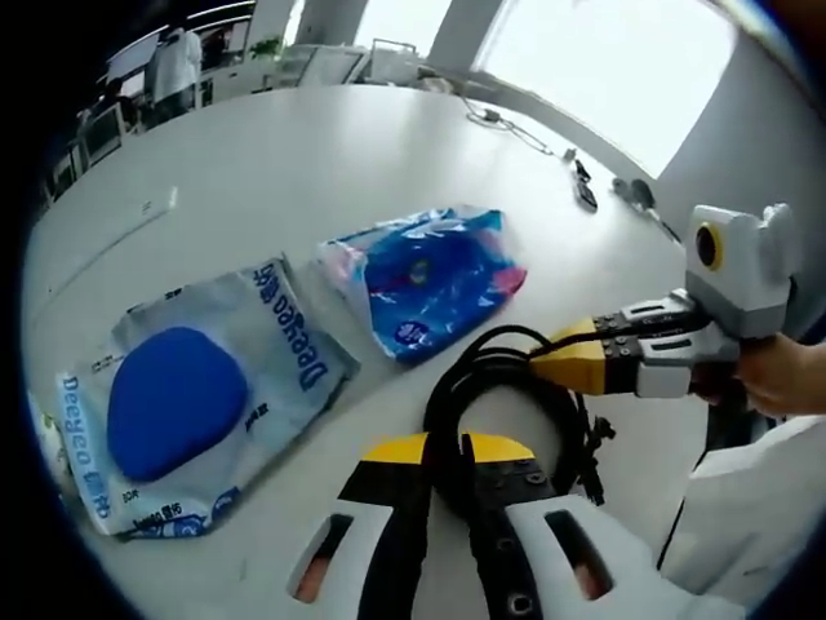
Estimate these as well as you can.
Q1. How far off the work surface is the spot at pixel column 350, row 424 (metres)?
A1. ~0.000 m

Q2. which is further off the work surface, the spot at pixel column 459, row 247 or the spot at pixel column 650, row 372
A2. the spot at pixel column 650, row 372

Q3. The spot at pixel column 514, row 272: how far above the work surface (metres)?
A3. ~0.016 m

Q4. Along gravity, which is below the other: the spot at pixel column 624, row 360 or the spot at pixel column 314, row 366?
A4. the spot at pixel column 314, row 366

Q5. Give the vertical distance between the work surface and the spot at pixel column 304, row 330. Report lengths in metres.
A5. ~0.020 m

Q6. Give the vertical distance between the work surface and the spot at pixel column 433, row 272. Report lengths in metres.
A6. ~0.017 m

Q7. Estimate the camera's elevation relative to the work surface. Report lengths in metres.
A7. ~0.140 m

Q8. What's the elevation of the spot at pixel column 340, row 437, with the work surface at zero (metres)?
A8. ~0.000 m

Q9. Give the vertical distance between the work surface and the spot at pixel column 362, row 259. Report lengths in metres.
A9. ~0.044 m

